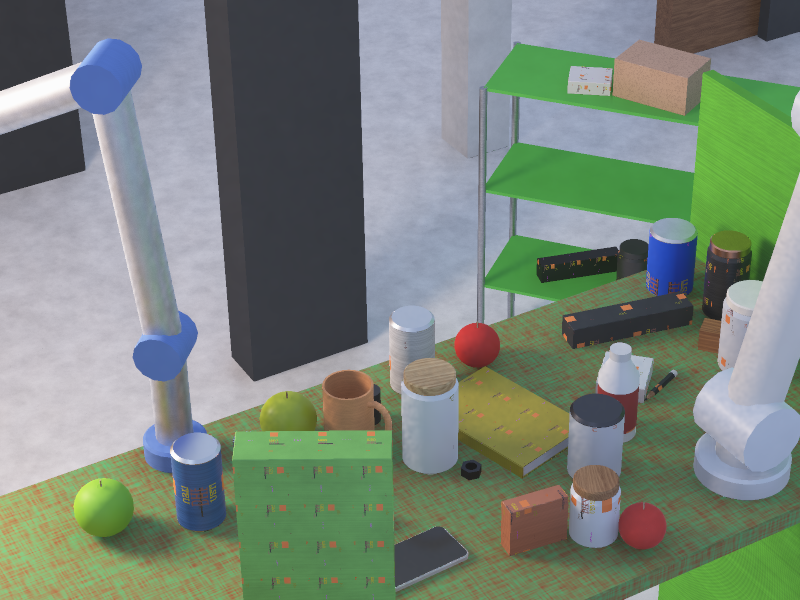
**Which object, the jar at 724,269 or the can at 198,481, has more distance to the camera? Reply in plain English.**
The jar, it's more distant.

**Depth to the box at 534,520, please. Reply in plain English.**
Somewhere near 7.9 feet.

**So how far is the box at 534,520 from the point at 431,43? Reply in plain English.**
About 11.6 feet apart.

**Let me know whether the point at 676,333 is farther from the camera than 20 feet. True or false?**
false

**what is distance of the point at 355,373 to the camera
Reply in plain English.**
Maybe 8.6 feet.

